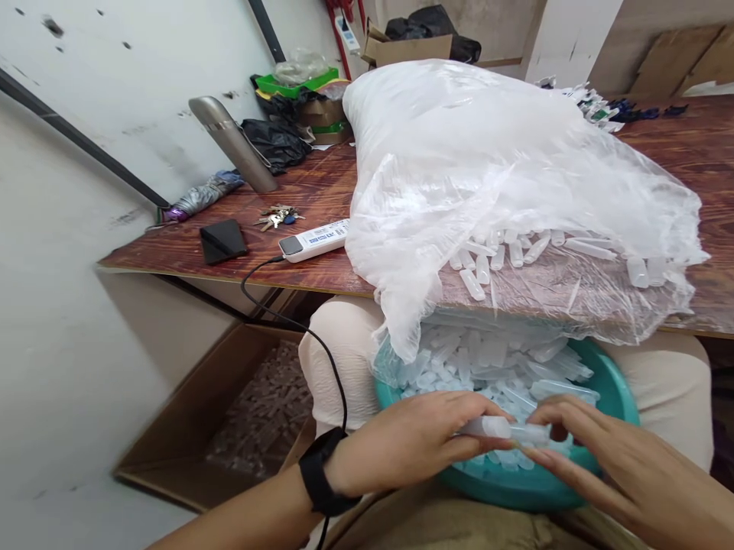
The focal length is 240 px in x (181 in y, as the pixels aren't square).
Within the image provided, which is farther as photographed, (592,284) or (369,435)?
(592,284)

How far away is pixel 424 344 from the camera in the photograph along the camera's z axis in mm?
378

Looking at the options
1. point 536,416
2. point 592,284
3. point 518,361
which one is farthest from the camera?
point 518,361

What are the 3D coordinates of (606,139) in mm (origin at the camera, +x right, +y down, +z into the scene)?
(374, -283, 331)

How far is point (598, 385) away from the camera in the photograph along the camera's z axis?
27.4 centimetres

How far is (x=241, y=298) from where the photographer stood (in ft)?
3.031

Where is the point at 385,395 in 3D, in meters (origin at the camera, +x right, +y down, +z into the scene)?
(0.023, 0.189, 0.288)

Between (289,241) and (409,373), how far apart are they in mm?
351

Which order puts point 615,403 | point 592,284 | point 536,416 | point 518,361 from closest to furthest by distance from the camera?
1. point 536,416
2. point 615,403
3. point 592,284
4. point 518,361

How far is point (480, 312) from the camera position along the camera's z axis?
0.306 m

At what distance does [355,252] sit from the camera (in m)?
0.378

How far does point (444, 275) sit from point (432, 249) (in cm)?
12.1

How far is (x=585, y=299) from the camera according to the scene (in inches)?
10.90

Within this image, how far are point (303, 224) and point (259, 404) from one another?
88.2cm

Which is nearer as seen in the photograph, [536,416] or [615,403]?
[536,416]

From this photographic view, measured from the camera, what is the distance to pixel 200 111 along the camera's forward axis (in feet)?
1.691

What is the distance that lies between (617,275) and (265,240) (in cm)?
59.9

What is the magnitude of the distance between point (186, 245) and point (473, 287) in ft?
1.898

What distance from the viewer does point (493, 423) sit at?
19.0cm

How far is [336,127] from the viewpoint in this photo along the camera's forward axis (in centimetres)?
86.6

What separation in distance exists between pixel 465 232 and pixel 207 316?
83.0 centimetres

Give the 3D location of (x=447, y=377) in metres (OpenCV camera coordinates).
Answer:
(0.124, 0.206, 0.356)

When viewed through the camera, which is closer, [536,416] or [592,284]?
[536,416]
